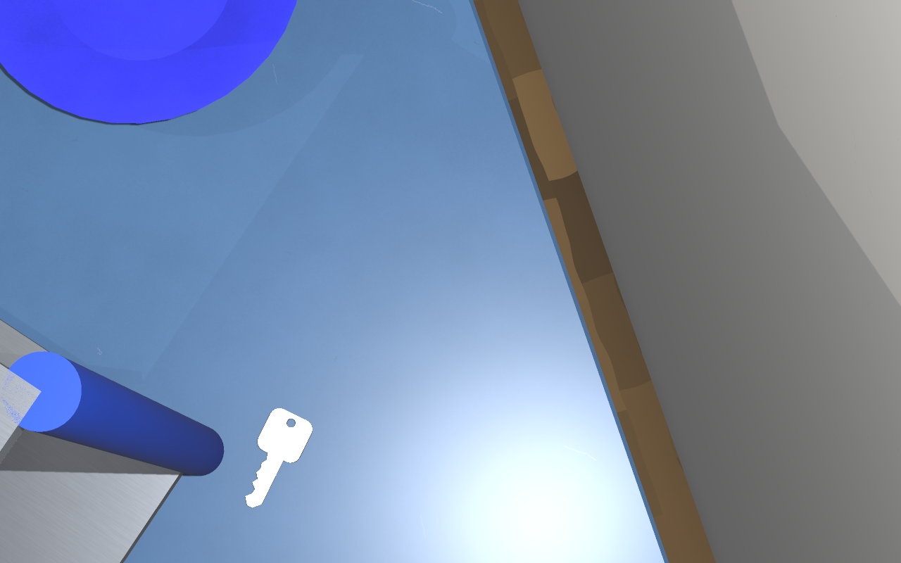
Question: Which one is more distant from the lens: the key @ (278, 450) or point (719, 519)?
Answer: point (719, 519)

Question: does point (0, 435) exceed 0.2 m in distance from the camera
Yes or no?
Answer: yes

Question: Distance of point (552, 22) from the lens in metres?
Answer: around 1.50 m

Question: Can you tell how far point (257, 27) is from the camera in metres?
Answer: around 0.76 m

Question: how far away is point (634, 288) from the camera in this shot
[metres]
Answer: around 1.54 m

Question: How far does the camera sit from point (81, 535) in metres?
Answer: around 0.73 m

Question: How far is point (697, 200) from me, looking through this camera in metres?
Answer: around 1.13 m

